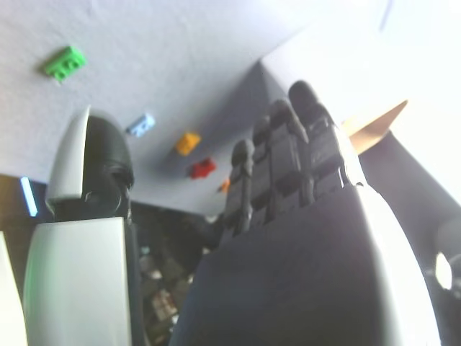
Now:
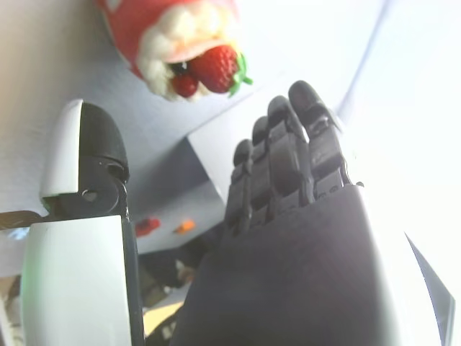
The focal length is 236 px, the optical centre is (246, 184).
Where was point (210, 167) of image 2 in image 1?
[282, 76]
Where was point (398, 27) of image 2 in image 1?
out of view
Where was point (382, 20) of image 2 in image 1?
out of view
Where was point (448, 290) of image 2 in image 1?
out of view
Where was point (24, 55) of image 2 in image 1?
out of view
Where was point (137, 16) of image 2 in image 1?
out of view
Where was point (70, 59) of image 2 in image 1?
out of view
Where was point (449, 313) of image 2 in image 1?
out of view
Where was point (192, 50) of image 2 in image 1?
out of view
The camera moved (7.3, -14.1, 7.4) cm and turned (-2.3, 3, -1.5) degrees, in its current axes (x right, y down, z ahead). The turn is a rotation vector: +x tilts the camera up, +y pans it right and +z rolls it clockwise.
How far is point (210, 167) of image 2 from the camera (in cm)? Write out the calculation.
In image 1: (282, 76)
Lens distortion: small
Corrected for the turn = (282, 76) rotated by (2.3, -3, 1.5) degrees = (273, 66)
Shift in y = 66 - 167 = -101 px
Pixels from centre = 66 - 184 = -118 px
Depth = (focal length * move down - pixels from centre * move ahead) / shift = (236 * (-14.1) - (-118) * 7.4) / (-101) = (-3327.6 - (-873.2)) / (-101) = -2454.4 / (-101) = 24.3 cm
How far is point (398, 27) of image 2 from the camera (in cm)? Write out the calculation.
In image 1: out of view, so can't triangulate
Depth ≈ 26.6 cm
